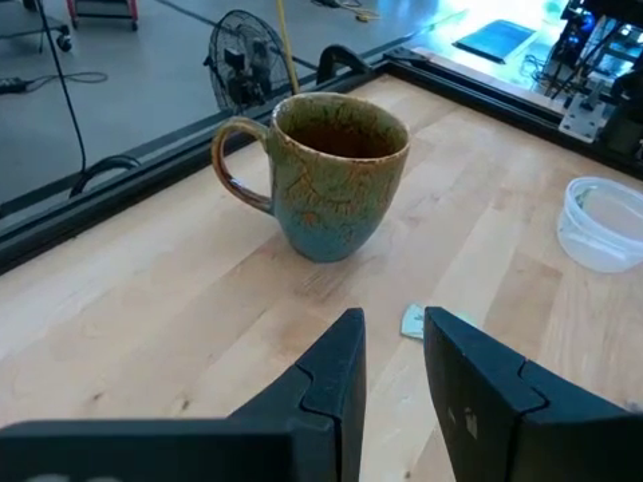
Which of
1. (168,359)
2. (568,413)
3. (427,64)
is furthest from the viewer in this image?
(427,64)

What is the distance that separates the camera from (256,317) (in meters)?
0.324

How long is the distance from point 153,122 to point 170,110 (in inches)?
6.24

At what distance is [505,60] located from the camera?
343.4cm

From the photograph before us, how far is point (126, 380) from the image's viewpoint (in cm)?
27.6

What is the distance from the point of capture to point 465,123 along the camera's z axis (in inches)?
24.66

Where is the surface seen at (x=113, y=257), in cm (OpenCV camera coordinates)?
(-16.2, 1.3, 35.0)

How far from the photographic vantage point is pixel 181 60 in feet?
9.078

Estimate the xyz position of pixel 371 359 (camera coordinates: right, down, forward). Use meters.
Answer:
(0.037, 0.085, 0.310)

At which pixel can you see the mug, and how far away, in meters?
[336,176], 0.293 meters

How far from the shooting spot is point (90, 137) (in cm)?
200.3

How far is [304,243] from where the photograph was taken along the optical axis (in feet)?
1.165

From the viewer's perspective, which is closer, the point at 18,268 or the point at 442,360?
the point at 442,360

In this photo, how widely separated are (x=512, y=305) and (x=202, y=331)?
0.256 m

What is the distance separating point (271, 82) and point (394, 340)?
166.4 centimetres

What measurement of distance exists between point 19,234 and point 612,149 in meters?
0.692

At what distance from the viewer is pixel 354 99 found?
35.8cm

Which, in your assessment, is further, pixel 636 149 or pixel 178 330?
pixel 636 149
